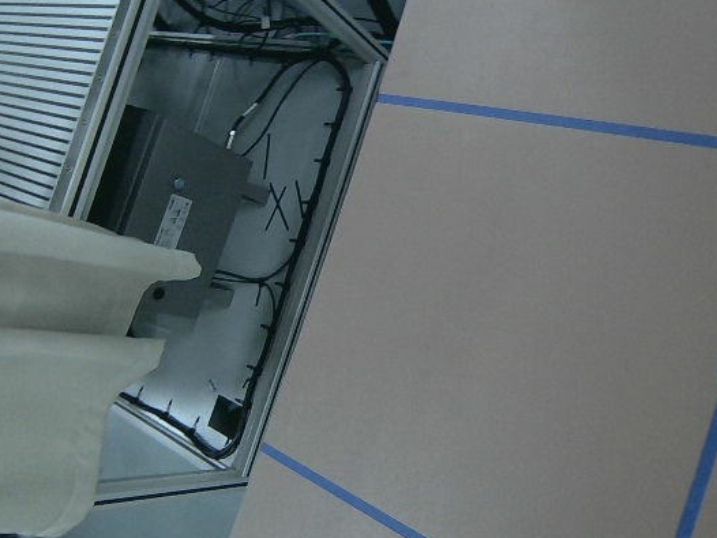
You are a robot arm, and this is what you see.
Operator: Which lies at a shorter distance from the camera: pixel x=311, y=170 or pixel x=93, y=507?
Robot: pixel x=93, y=507
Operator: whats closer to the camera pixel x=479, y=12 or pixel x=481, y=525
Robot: pixel x=481, y=525
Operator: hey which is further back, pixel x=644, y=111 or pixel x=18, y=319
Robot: pixel x=18, y=319
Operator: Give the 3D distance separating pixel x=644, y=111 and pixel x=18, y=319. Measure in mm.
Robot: 965
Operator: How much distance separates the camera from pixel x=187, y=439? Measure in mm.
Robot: 1724
